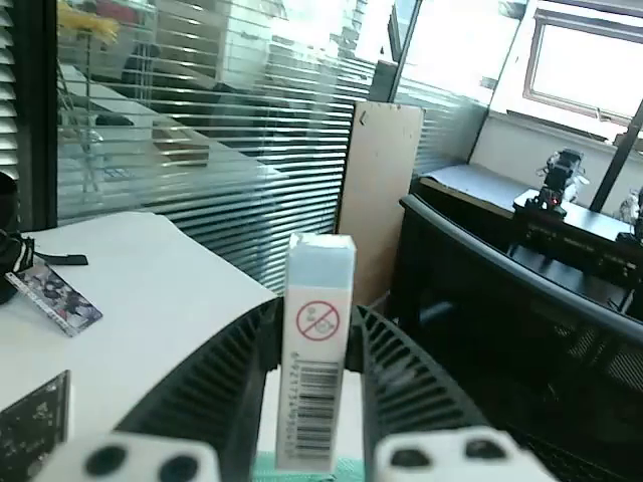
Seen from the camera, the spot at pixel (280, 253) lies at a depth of 1.193 m.
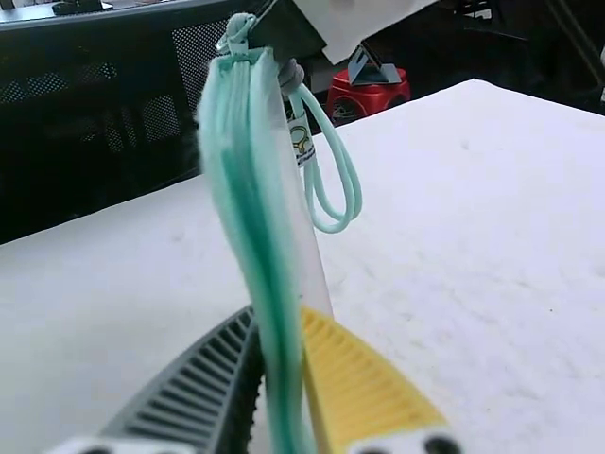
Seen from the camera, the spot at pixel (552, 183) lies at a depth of 0.445 m.
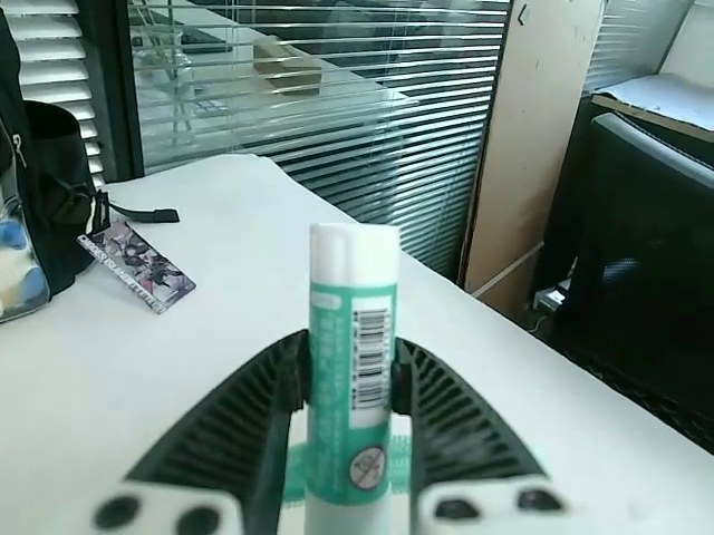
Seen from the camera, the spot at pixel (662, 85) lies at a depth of 1.492 m.
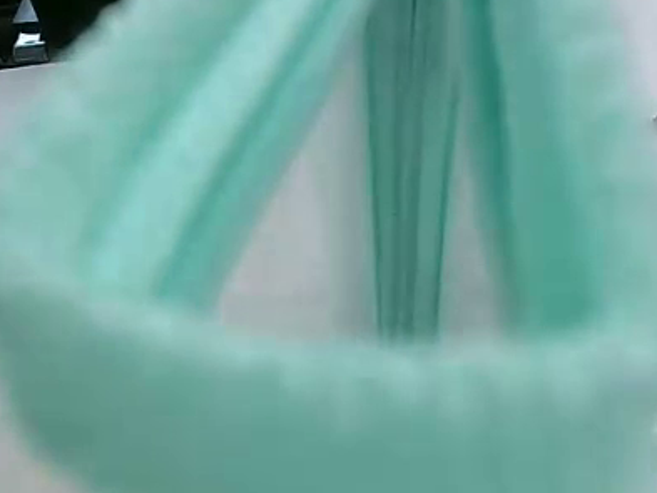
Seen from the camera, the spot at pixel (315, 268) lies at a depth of 0.330 m.
